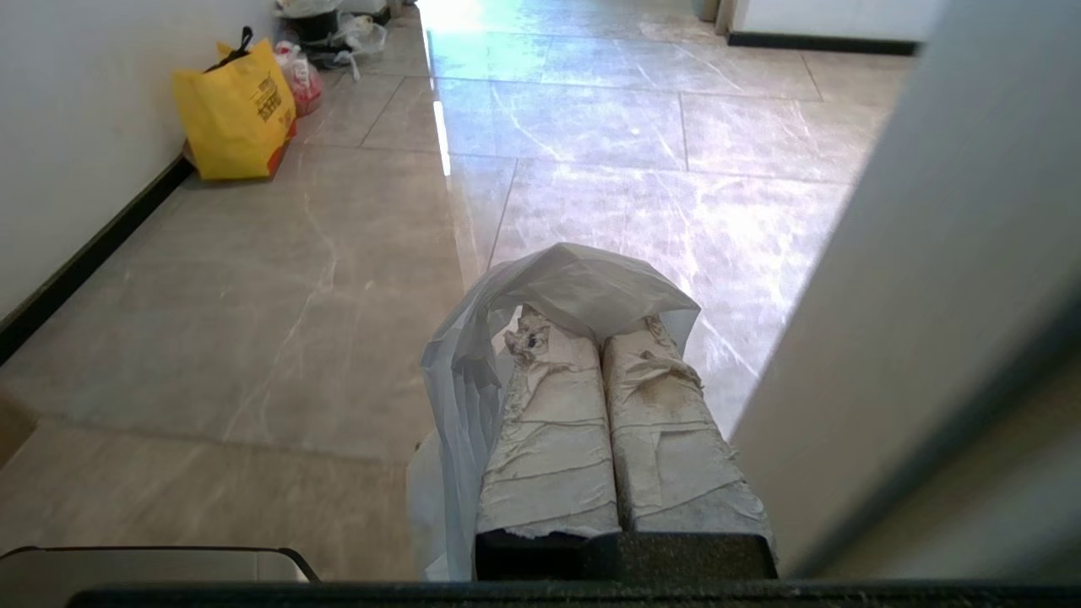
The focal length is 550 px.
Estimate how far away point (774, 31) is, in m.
1.789
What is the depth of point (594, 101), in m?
1.556
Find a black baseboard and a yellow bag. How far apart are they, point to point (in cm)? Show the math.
Black baseboard: at (46, 301), depth: about 99.4 cm
Yellow bag: at (234, 98), depth: about 116.0 cm
Gap across the image: about 50.3 cm
Depth gap = 116.0 - 99.4 = 16.6 cm
Total distance = sqrt(gap across the image^2 + depth gap^2) = sqrt(50.3^2 + 16.6^2) = 53.0 cm
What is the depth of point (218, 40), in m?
1.372
